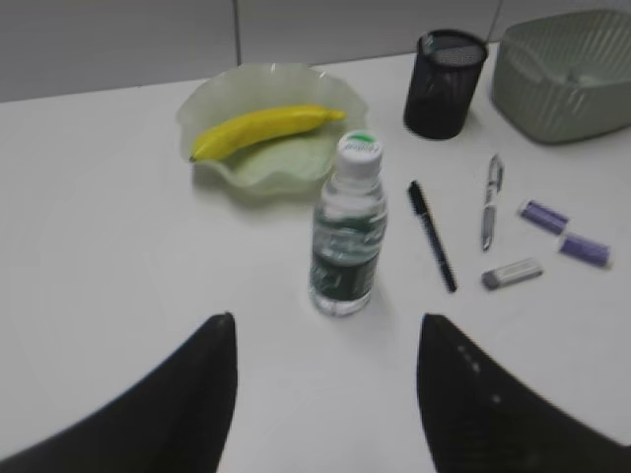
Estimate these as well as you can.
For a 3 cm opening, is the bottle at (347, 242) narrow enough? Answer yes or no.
No.
